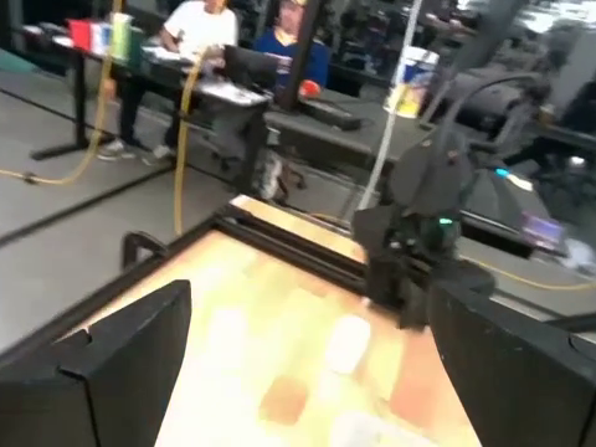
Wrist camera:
The depth of the surface at x=25, y=27 is 2.28 meters.
The depth of the surface at x=486, y=101 is 0.42 meters.
The depth of the surface at x=450, y=195 is 0.37 meters.
